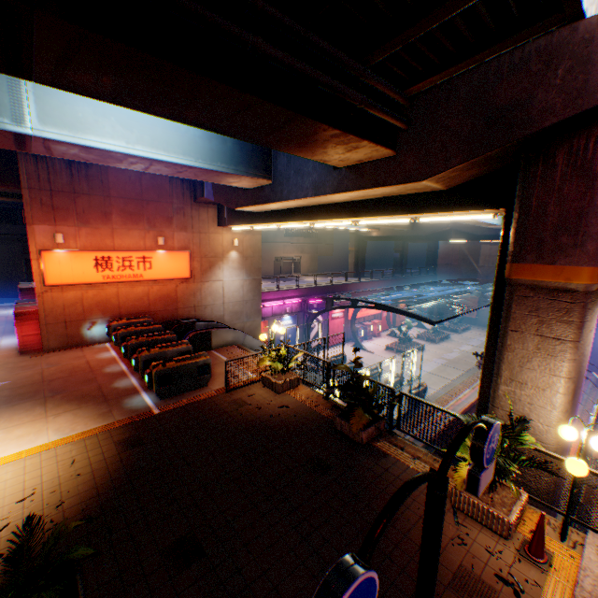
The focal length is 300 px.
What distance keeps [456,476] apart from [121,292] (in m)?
16.3

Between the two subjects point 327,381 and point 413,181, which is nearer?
point 413,181

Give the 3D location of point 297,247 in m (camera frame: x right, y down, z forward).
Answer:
(-0.26, -9.74, 56.16)

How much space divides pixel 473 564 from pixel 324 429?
168 inches

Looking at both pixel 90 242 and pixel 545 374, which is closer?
pixel 545 374

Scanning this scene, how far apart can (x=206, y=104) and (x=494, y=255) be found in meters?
48.0

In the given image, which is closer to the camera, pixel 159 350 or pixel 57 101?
pixel 57 101

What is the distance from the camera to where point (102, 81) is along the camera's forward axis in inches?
184

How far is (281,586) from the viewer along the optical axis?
15.2 ft

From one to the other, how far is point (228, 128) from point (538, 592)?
9.93 meters

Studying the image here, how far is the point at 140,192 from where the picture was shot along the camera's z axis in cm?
1562

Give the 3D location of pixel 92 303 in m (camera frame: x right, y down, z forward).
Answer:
(-10.34, 0.21, 14.94)

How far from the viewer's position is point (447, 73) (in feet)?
21.5

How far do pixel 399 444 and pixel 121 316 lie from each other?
1476cm

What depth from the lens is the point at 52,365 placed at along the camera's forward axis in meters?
12.5

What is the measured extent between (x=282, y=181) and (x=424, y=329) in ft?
123

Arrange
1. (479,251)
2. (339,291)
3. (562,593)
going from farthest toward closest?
(479,251) → (339,291) → (562,593)

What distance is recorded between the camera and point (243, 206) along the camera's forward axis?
535 inches

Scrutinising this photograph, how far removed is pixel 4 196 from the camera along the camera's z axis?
18594 millimetres

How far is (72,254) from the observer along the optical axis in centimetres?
1398

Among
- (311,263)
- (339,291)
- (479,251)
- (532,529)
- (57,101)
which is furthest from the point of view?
(311,263)

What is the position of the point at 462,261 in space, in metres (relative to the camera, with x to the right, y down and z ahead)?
(25.20, -5.85, 46.22)

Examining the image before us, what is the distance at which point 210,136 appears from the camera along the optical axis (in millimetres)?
10008
